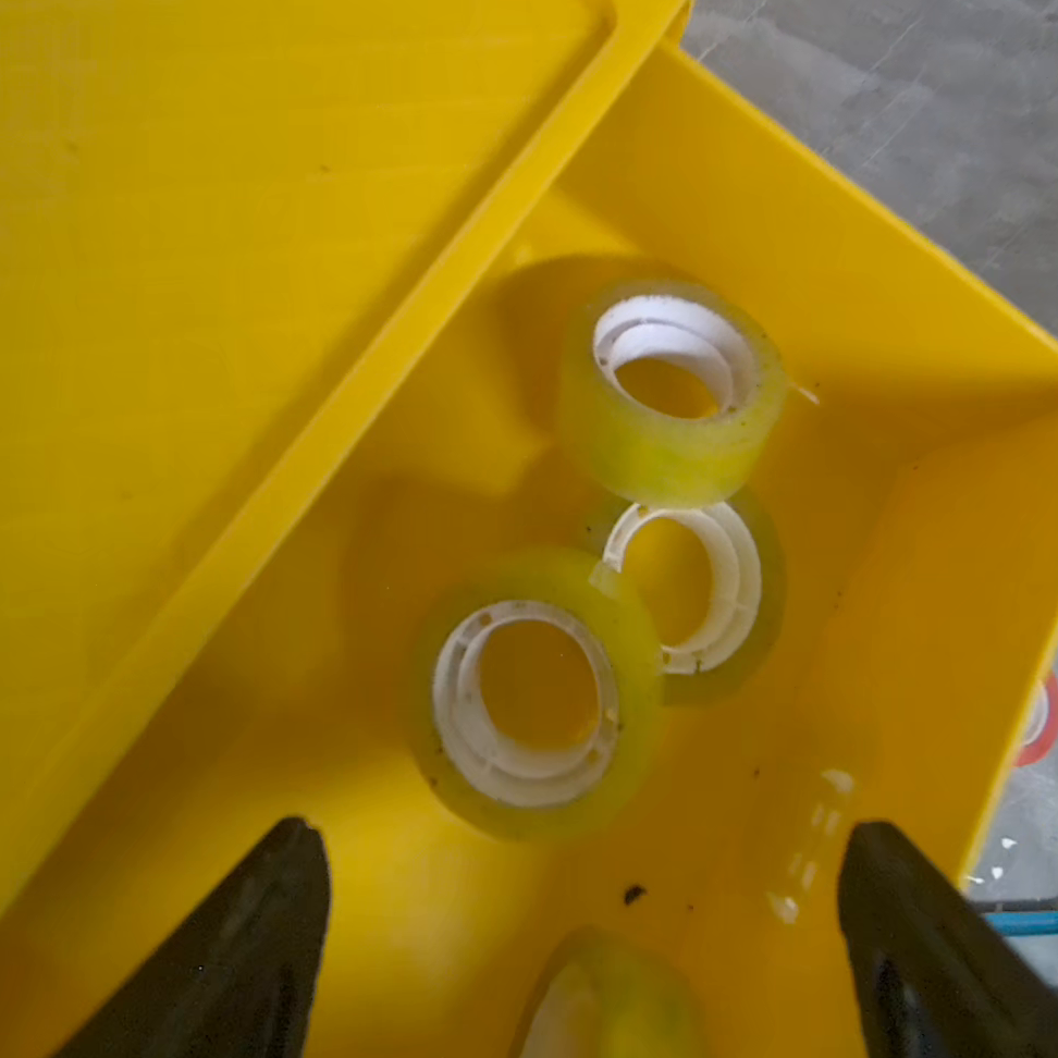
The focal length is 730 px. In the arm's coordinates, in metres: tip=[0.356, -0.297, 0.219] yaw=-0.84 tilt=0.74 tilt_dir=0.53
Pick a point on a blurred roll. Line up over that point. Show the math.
Blurred roll: at (607, 1024)
Where the gripper would land: (535, 804)
Error right in the image ≈ 0.012 m
Error up in the image ≈ -0.034 m
Image right, in the arm's axes = (cos(yaw), sin(yaw)) = (cos(-0.84), sin(-0.84)) = (0.667, -0.745)
Image up, in the arm's axes = (-sin(yaw), cos(yaw)) = (0.745, 0.667)
Move = error right * image right + error up * image up = 0.012 * (0.667, -0.745) + (-0.034) * (0.745, 0.667) = (-0.017, -0.032) m
New position = tip + move = (0.356, -0.297) + (-0.017, -0.032) = (0.339, -0.329) m
Distance to move = sqrt((-0.017)^2 + (-0.032)^2) = 0.036 m
Lined up to begin with (within 0.02 m)? 0.036 >= 0.02, so no
